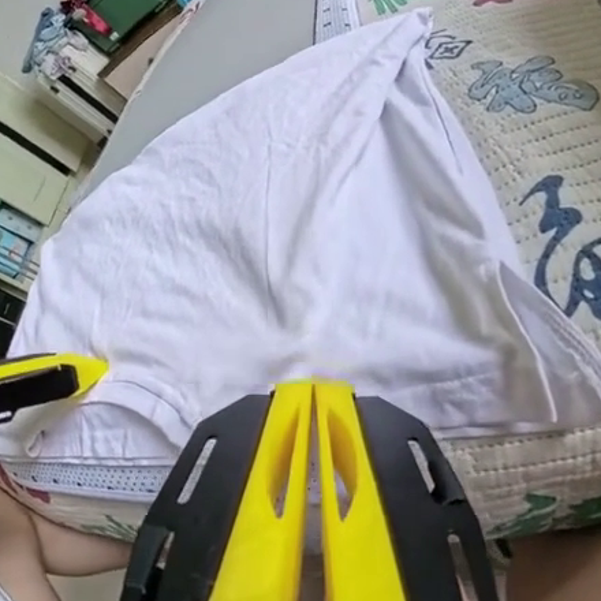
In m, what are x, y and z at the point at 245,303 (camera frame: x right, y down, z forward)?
(-0.039, 0.002, 0.270)

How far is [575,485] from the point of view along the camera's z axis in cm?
17.6

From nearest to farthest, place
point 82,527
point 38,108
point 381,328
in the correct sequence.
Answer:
point 381,328 → point 82,527 → point 38,108

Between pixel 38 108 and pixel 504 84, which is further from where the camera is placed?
pixel 38 108

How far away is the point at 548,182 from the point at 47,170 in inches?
136.08

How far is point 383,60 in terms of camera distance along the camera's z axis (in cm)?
34.4

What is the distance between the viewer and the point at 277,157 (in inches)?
13.43

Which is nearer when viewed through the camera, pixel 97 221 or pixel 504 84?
pixel 504 84

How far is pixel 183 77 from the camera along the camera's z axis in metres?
0.774

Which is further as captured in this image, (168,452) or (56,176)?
(56,176)

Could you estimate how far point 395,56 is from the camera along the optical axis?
0.345 meters

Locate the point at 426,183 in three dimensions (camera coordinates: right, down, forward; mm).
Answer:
(85, -83, 258)

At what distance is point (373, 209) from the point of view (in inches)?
11.15

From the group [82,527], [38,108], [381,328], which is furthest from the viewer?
[38,108]

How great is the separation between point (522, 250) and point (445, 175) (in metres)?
0.069

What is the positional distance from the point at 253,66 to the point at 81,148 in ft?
10.469

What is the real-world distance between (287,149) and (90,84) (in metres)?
2.538

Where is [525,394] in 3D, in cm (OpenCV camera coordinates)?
(11.5, 4.2, 17.2)

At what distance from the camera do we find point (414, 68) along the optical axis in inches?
13.25

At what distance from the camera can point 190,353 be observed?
0.924ft

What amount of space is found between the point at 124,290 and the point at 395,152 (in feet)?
0.961

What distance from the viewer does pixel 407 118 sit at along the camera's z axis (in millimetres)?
297

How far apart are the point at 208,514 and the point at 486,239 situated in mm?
196
